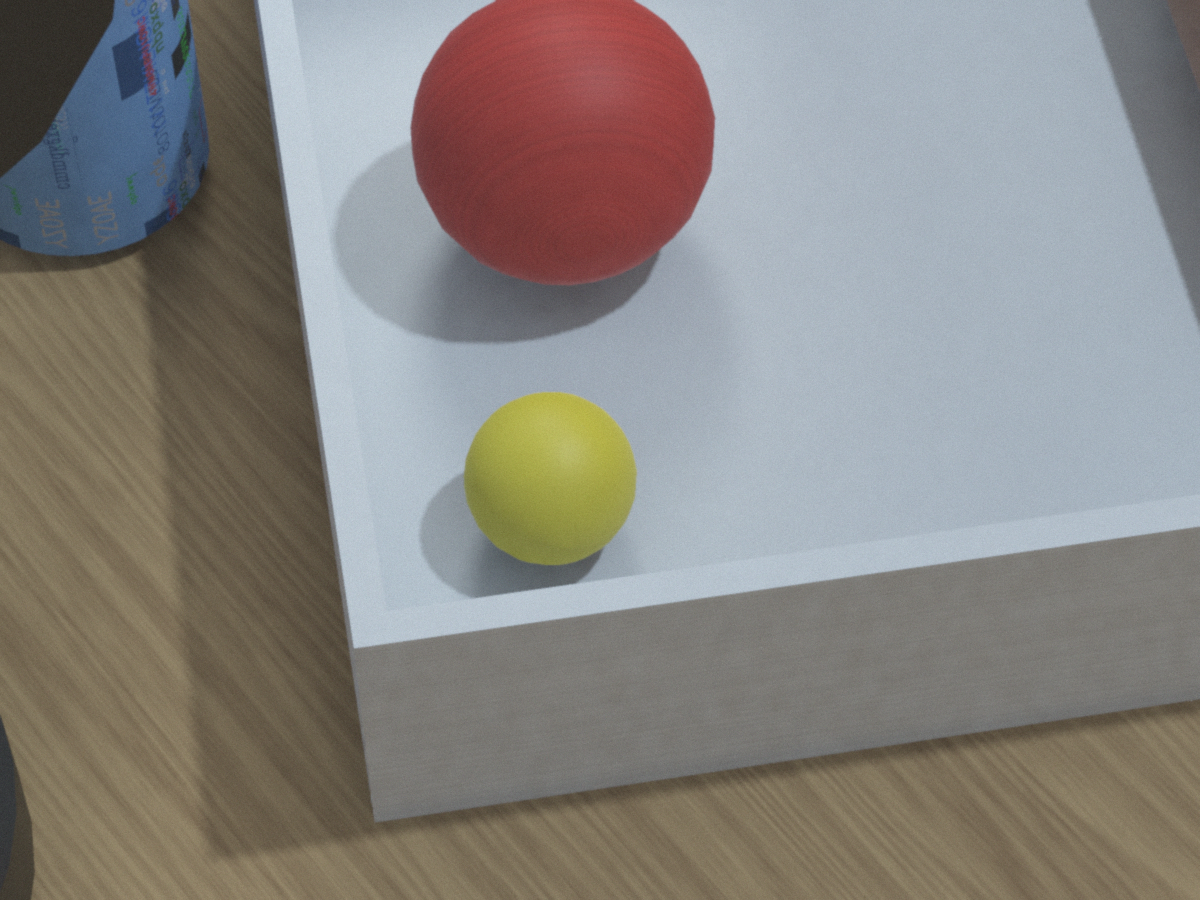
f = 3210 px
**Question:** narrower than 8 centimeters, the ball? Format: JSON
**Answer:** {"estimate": true}

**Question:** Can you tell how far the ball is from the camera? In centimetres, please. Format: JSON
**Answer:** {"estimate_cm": 71.7}

